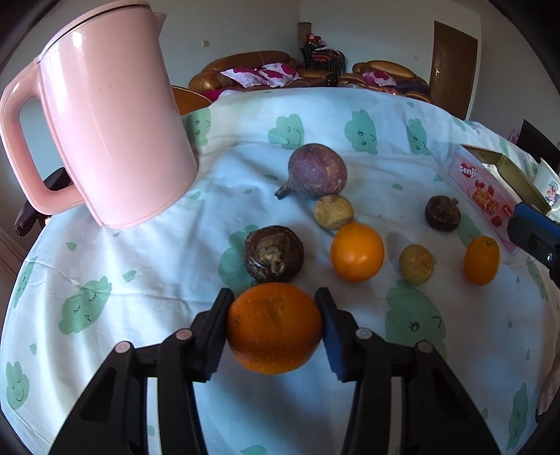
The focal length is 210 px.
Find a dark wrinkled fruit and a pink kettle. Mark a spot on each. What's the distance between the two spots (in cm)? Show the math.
Dark wrinkled fruit: at (273, 254), depth ≈ 12.2 cm
Pink kettle: at (129, 144), depth ≈ 13.5 cm
Difference across the image ≈ 14.8 cm
Depth difference = 13.5 - 12.2 = 1.3 cm
Straight-line distance = √(difference across the image² + depth difference²) = √(14.8² + 1.3²) = 14.9 cm
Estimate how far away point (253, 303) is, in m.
0.091
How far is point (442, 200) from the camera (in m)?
0.146
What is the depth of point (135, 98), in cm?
11.7
